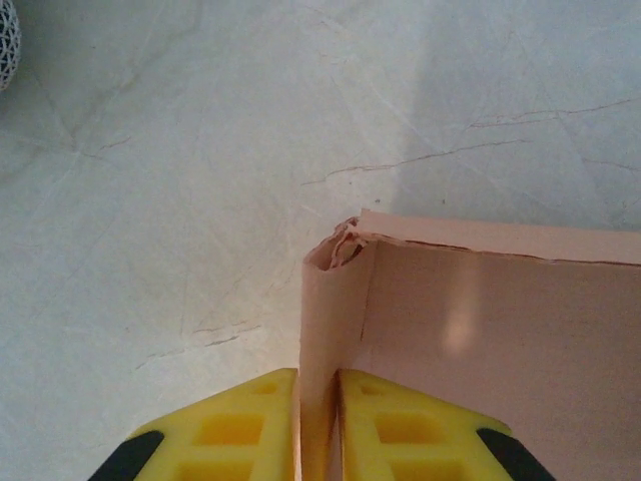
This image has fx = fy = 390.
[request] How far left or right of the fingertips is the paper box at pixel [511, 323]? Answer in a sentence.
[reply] The lateral move that lines the hand up with the paper box at pixel [511, 323] is 6.0 centimetres to the right.
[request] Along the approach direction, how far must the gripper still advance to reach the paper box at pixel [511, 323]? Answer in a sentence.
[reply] Counting only the direction the gripper points, the paper box at pixel [511, 323] is ahead of the jaw tips by 2.9 centimetres.
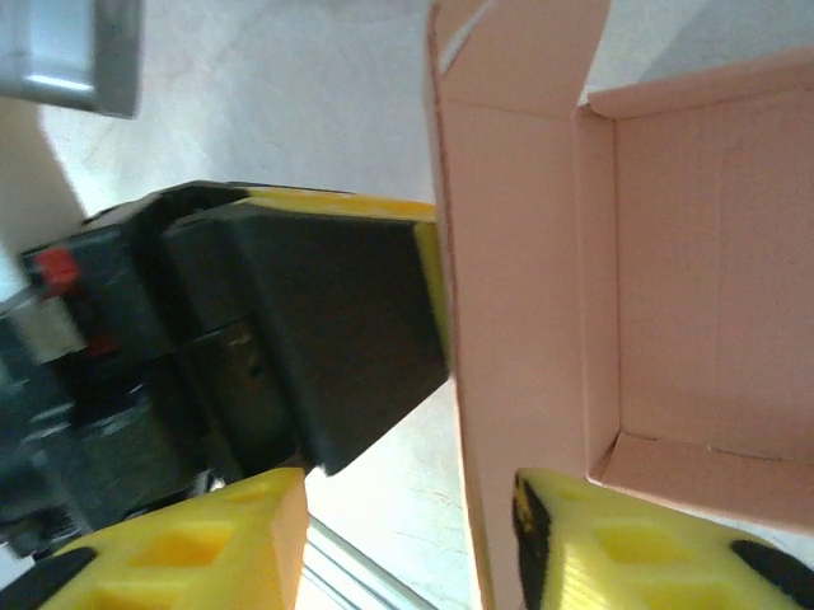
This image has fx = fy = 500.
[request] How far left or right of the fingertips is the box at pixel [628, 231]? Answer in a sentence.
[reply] The lateral move that lines the hand up with the box at pixel [628, 231] is 9.4 centimetres to the right.
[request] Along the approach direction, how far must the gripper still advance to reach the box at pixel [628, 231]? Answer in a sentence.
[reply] Counting only the direction the gripper points, the box at pixel [628, 231] is ahead of the jaw tips by 13.6 centimetres.
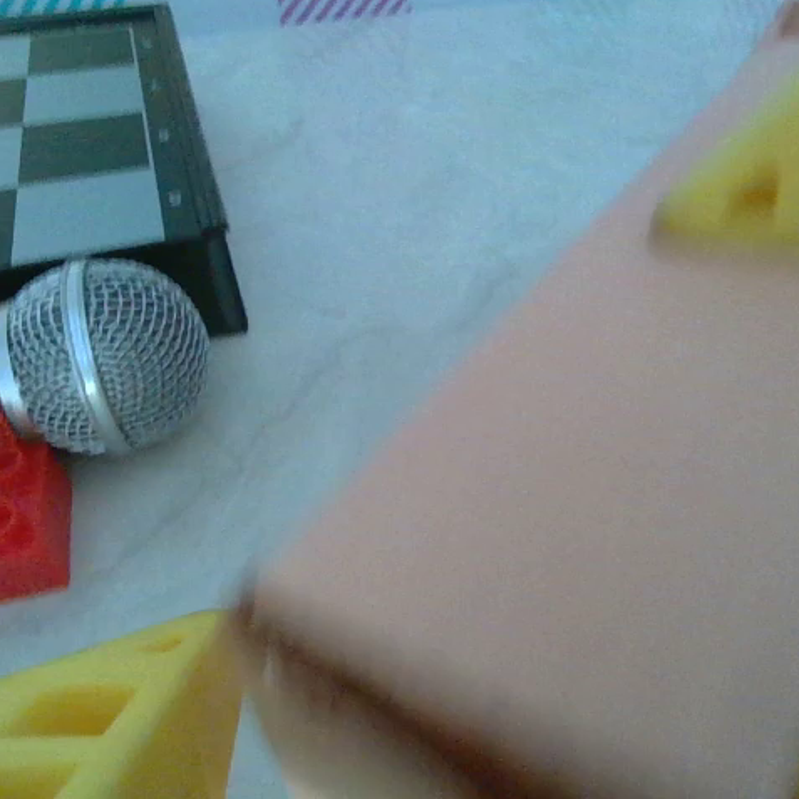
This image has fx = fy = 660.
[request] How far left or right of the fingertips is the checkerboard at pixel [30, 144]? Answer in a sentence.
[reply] The lateral move that lines the hand up with the checkerboard at pixel [30, 144] is 12.0 centimetres to the left.
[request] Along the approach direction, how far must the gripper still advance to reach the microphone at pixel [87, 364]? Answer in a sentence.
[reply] Counting only the direction the gripper points, the microphone at pixel [87, 364] is ahead of the jaw tips by 6.9 centimetres.
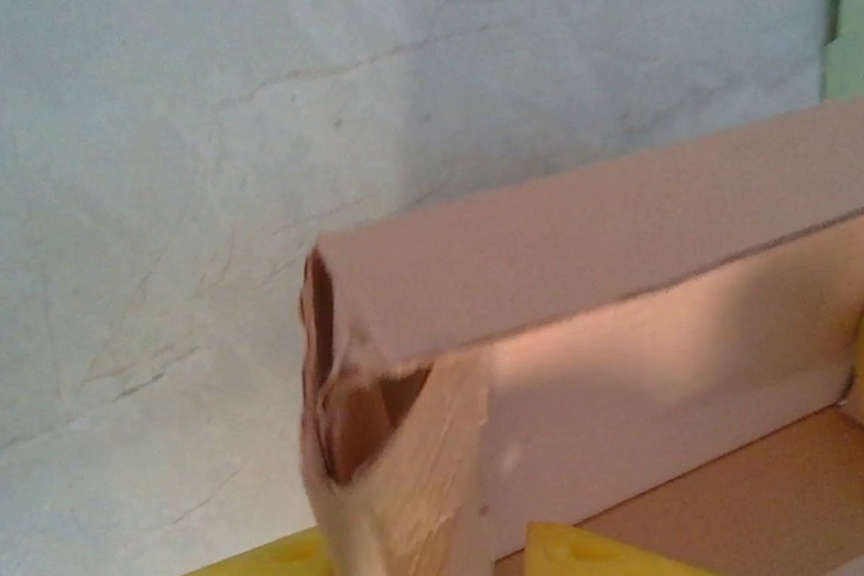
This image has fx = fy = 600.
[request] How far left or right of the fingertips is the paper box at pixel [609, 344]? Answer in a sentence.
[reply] The lateral move that lines the hand up with the paper box at pixel [609, 344] is 3.5 centimetres to the right.
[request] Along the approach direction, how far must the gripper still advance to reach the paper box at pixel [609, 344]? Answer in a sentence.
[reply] Counting only the direction the gripper points, the paper box at pixel [609, 344] is ahead of the jaw tips by 4.3 centimetres.
